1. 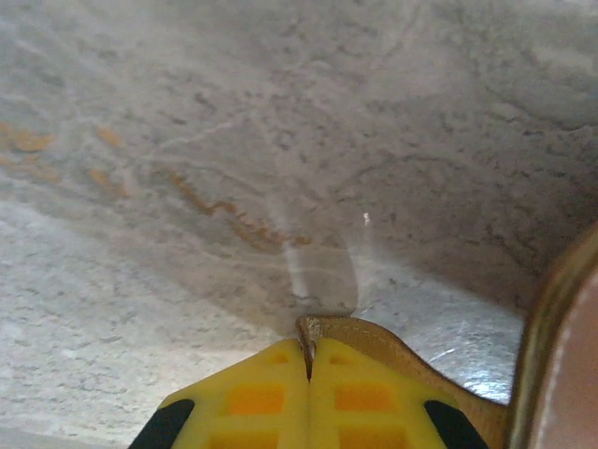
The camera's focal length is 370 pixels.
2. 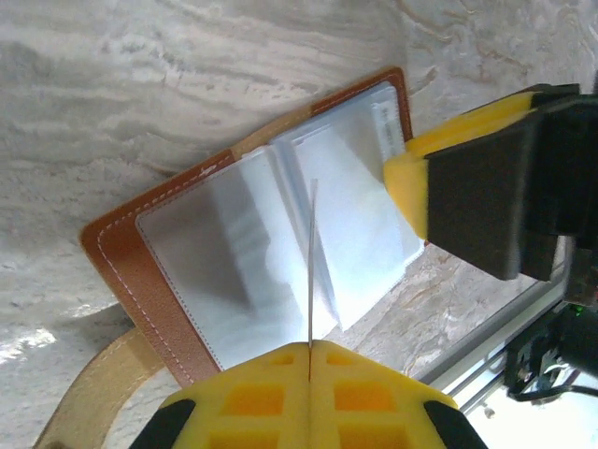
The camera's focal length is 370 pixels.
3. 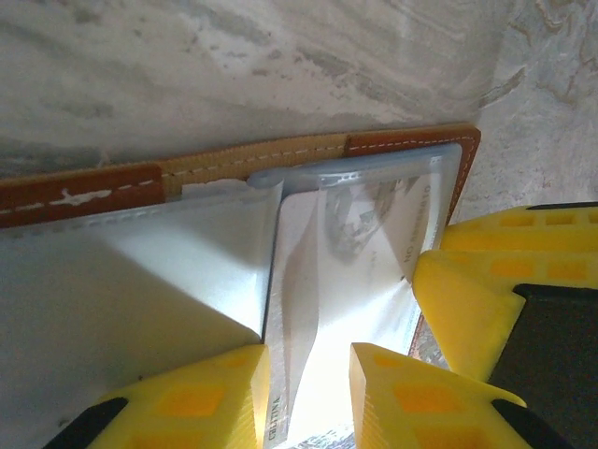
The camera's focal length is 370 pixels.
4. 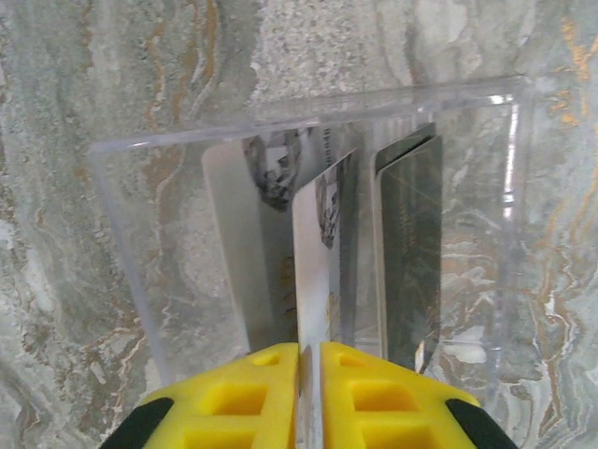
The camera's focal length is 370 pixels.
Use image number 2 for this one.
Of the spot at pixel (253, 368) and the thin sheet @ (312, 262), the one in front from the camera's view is the spot at pixel (253, 368).
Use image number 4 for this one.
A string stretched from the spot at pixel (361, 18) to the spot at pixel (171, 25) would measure 2.7 in.
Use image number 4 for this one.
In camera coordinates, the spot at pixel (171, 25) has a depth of 5.3 in.
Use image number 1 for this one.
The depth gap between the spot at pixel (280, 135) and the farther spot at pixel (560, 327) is 0.9 in.
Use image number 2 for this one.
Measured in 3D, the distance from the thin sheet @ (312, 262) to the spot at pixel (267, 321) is 1.3 in.
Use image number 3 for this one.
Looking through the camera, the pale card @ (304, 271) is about 3.3 in away.
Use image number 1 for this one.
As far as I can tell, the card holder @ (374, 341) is 3.9 in from the camera.
